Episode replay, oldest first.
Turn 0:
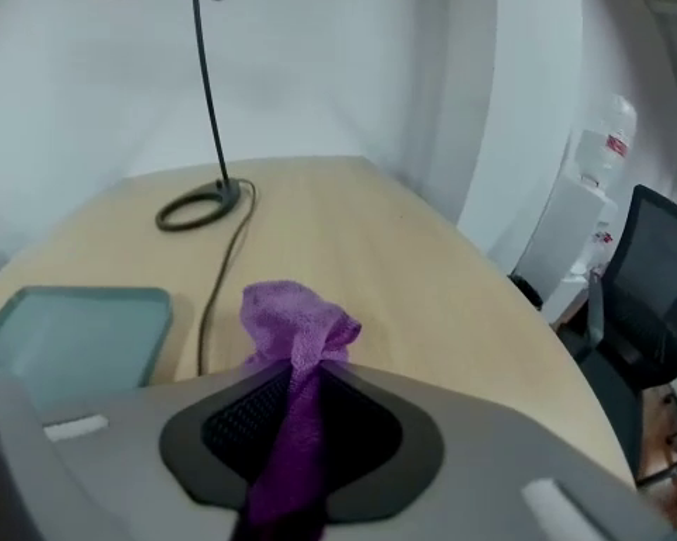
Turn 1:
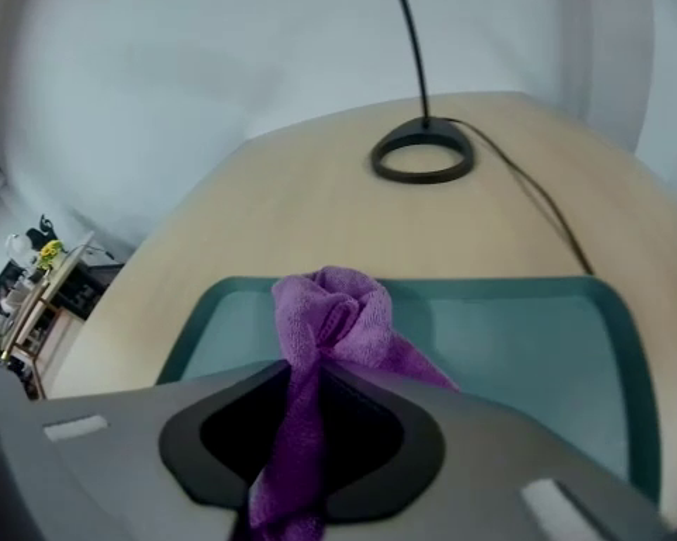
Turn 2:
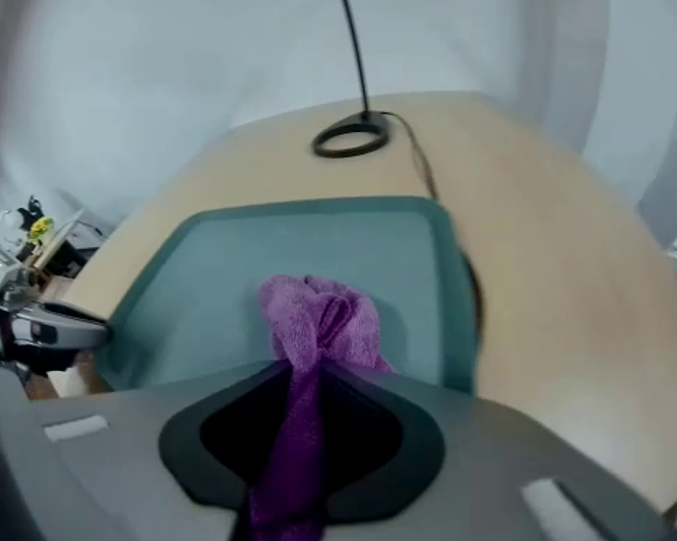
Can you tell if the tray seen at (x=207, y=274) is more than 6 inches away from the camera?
yep

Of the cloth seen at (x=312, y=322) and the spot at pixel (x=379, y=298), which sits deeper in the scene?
The spot at pixel (x=379, y=298) is deeper.

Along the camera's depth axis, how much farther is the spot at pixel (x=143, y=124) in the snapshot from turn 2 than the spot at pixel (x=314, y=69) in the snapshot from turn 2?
About 4.8 inches.

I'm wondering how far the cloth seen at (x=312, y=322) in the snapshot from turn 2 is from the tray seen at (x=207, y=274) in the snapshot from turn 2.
Roughly 5.9 inches.

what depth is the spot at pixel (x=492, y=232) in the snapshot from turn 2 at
The depth is 7.1 inches.

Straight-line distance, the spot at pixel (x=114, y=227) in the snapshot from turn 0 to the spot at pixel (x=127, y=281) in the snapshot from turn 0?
approx 8.4 inches

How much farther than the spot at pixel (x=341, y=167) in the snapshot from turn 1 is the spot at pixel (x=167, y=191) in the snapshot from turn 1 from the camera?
Roughly 22.7 inches farther from the camera.

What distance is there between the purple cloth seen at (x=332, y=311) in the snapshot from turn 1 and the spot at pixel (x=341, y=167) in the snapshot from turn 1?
It comes to 9.5 inches.

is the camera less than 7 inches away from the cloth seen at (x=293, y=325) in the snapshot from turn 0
yep

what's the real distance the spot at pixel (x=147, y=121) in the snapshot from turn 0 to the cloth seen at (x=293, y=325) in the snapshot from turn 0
About 35.5 inches, straight-line.

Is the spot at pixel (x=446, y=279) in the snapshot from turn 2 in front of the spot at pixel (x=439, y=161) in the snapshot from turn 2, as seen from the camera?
yep

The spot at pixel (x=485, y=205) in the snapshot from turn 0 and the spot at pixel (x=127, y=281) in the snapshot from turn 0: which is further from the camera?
The spot at pixel (x=485, y=205) in the snapshot from turn 0 is further away.

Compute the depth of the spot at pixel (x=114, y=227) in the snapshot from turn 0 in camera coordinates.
10.7 inches, roughly.

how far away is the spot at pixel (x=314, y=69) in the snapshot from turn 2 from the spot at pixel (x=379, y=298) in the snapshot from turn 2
Estimated: 30.6 inches.

